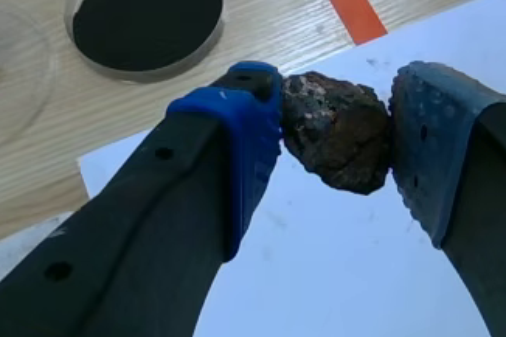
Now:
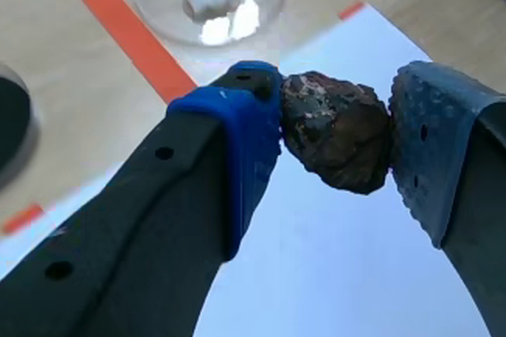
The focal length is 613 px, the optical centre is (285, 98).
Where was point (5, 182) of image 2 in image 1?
[187, 65]
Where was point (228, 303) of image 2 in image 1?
[376, 222]
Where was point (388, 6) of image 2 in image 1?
out of view
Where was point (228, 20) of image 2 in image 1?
out of view
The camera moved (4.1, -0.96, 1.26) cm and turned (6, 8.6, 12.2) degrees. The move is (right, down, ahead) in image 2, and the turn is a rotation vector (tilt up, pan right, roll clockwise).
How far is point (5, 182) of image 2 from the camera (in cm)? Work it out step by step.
In image 1: (187, 65)
Lens distortion: small
Without the rotation = (187, 65) rotated by (-6, -8.6, -12.2) degrees = (92, 161)
Shift in x = 92 - 5 = 87 px
Pixels from centre = 92 - 285 = -193 px
Depth = (focal length * move right - pixels from centre * move ahead) / shift = (613 * 4.1 - (-193) * 1.26) / 87 = (2513.3 - (-243.18)) / 87 = 2756.48 / 87 = 31.7 cm
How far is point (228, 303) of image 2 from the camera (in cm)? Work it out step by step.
In image 1: (376, 222)
Lens distortion: small
Without the rotation = (376, 222) rotated by (-6, -8.6, -12.2) degrees = (316, 275)
Shift in x = 316 - 228 = 88 px
Pixels from centre = 316 - 285 = 31 px
Depth = (focal length * move right - pixels from centre * move ahead) / shift = (613 * 4.1 - 31 * 1.26) / 88 = (2513.3 - 39.06) / 88 = 2474.24 / 88 = 28.1 cm
